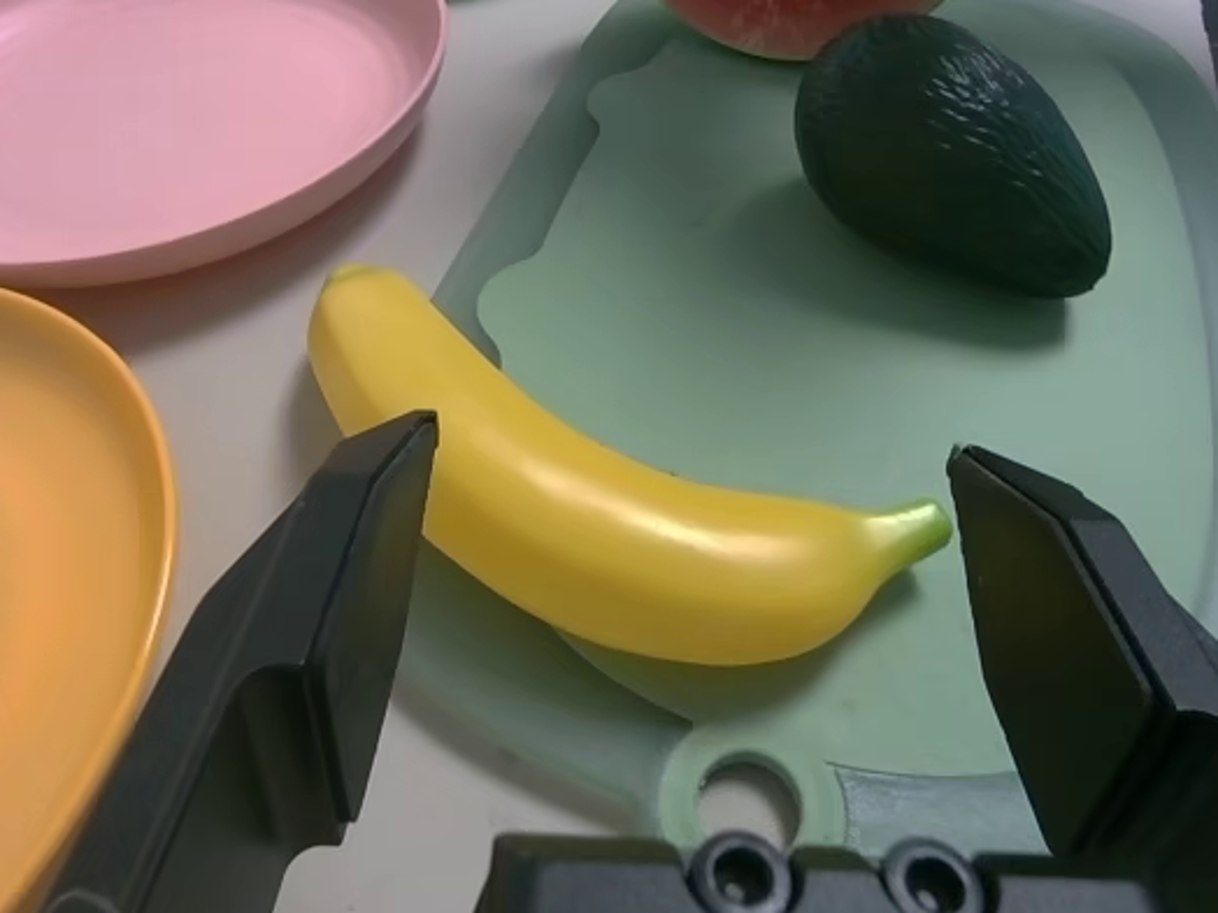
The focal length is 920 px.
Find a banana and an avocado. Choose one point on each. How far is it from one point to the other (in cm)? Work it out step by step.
Banana: at (647, 561), depth ~ 17.0 cm
Avocado: at (935, 147), depth ~ 23.3 cm
Gap across the image ~ 12.2 cm
Depth gap = 23.3 - 17.0 = 6.3 cm
Straight-line distance = sqrt(gap across the image**2 + depth gap**2) = sqrt(12.2**2 + 6.3**2) = 13.7 cm
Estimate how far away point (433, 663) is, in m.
0.194
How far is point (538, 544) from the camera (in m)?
0.173
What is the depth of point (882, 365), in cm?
23.9
